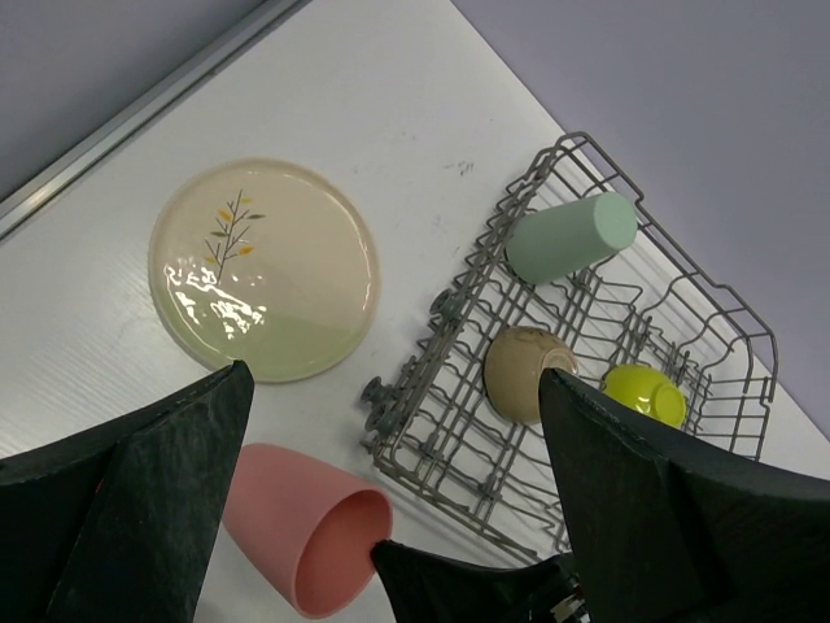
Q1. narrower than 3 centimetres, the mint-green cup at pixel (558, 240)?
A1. no

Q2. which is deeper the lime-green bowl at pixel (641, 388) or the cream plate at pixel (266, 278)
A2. lime-green bowl

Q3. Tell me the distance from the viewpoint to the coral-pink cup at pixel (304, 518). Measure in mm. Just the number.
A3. 277

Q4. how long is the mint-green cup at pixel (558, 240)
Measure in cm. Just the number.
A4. 14.5

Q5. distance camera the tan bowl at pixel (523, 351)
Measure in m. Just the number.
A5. 0.534

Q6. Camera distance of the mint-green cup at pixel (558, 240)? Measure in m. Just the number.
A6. 0.534

